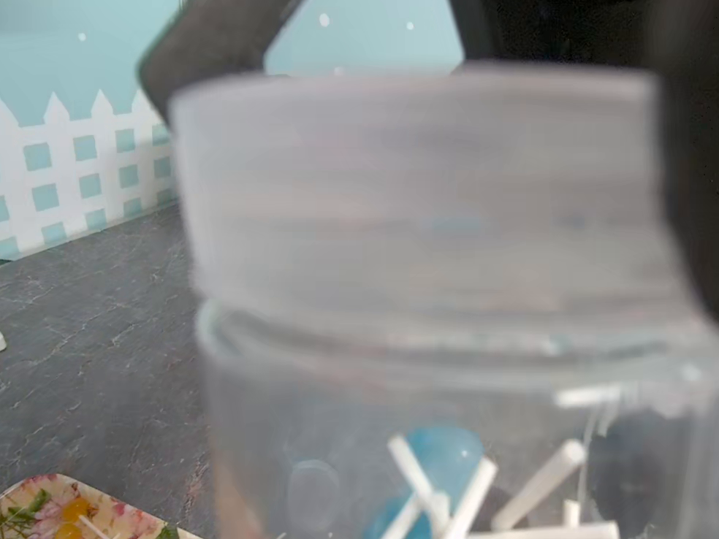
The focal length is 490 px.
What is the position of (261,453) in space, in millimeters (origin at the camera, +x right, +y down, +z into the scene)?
(-12, 22, 63)

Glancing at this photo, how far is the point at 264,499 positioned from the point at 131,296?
2.102 ft

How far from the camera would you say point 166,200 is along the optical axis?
0.914 metres

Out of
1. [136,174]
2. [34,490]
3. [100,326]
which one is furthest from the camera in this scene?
[136,174]

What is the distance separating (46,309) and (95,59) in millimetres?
323

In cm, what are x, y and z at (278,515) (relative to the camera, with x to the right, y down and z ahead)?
(-1.0, 2.9, 6.2)

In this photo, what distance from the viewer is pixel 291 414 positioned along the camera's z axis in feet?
0.195

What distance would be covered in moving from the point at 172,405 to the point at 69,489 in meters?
0.110

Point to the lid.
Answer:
[416,193]

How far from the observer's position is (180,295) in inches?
26.27

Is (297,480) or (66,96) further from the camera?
(66,96)

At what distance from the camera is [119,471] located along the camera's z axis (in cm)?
44.8

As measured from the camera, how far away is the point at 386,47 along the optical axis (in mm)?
723

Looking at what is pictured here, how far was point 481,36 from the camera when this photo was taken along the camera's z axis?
97 millimetres

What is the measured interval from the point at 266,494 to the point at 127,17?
2.715 ft

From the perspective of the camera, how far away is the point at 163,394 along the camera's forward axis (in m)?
0.526

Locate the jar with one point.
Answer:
(438, 497)

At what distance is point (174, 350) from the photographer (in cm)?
58.0

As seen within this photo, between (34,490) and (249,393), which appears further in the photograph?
(34,490)
